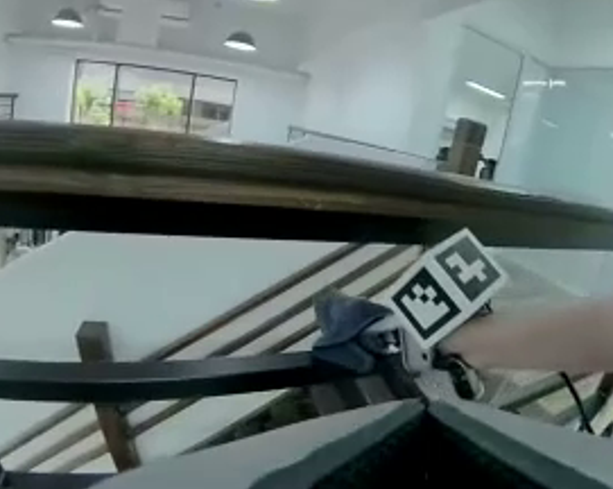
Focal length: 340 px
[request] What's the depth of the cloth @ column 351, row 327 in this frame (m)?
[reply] 0.39 m
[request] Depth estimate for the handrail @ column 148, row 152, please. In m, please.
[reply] 0.31 m
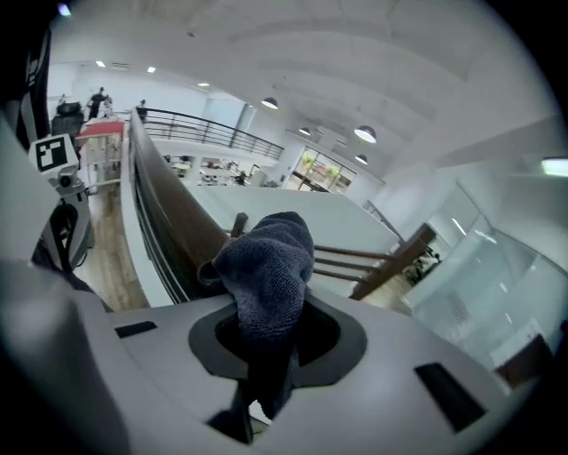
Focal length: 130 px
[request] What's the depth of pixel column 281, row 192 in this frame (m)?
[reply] 1.73 m
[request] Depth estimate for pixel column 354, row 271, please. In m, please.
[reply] 1.45 m
